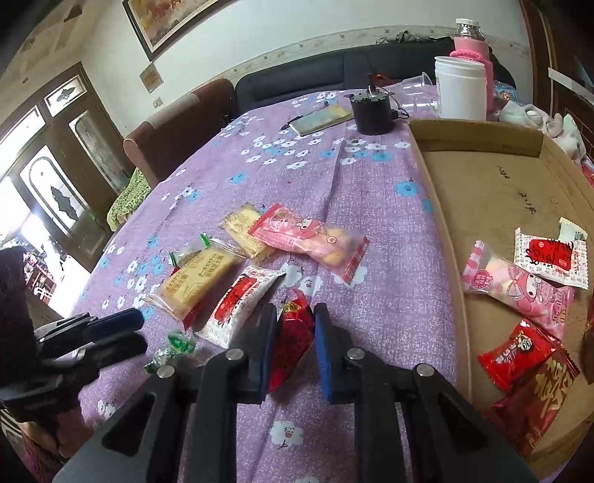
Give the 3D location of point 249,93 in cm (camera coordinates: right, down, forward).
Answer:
(-32.0, -109.7, 130.7)

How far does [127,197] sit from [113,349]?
8.175 ft

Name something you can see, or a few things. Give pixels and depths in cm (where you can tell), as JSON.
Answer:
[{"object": "notebook", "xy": [320, 119], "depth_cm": 36.2}, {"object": "pink-sleeved bottle", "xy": [469, 41]}, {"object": "small red snack packet", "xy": [293, 340], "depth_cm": 11.1}, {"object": "white-and-red packet", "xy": [236, 305], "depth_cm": 15.3}, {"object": "brown chair", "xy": [175, 126], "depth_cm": 113.5}, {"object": "pink packet", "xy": [309, 242], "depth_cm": 16.5}]

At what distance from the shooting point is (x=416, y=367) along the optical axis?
0.07 metres

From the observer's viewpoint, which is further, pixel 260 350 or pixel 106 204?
pixel 106 204

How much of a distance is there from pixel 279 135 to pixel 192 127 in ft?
4.02

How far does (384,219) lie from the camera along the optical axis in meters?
0.18

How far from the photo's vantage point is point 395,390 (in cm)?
6.2

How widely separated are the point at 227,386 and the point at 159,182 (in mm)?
1440

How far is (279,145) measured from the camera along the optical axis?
350mm

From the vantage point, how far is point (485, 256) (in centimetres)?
11.0

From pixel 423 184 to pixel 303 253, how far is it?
127mm

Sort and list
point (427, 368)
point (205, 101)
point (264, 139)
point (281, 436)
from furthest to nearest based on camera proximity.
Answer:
point (205, 101) > point (264, 139) > point (281, 436) > point (427, 368)

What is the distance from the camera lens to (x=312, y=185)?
23.8 cm

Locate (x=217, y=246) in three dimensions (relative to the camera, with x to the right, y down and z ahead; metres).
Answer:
(-0.076, -0.003, 0.215)

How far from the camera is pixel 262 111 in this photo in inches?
21.92

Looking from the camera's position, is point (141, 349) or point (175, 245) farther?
point (175, 245)

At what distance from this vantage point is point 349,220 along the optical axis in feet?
0.62
